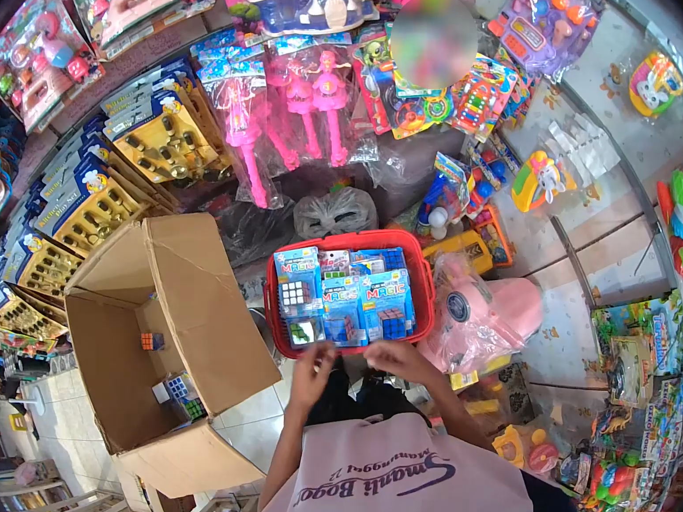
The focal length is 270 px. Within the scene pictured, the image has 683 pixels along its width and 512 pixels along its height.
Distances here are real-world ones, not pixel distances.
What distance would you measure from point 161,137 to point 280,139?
0.326 meters

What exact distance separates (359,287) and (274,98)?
514 millimetres

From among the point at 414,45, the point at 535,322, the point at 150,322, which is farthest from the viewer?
the point at 535,322

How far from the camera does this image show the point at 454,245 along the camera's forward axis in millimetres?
1092

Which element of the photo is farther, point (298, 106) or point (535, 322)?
point (535, 322)

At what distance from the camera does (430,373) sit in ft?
1.380

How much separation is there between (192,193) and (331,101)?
0.761 m

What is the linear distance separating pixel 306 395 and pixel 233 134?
0.538m

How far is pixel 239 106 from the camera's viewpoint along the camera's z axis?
473 mm

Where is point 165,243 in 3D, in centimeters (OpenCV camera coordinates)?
(-36.8, -2.9, 48.1)

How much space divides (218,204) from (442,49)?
3.280 ft

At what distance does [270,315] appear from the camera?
2.105 feet

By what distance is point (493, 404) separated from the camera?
0.967m

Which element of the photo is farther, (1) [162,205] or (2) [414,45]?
(1) [162,205]

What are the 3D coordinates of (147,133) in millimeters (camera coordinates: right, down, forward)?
(-442, -284, 456)

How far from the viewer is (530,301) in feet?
2.809

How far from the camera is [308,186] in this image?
140.7cm

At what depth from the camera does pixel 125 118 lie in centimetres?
39.2

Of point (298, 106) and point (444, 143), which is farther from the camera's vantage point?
point (444, 143)

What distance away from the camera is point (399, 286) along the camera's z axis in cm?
61.2

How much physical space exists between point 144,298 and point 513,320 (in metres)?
1.274

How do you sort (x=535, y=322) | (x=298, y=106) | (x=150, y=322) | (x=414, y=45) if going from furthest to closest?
(x=535, y=322) > (x=150, y=322) > (x=298, y=106) > (x=414, y=45)

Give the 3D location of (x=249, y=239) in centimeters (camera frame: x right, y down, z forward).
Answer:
(-37.5, -7.0, 105.9)
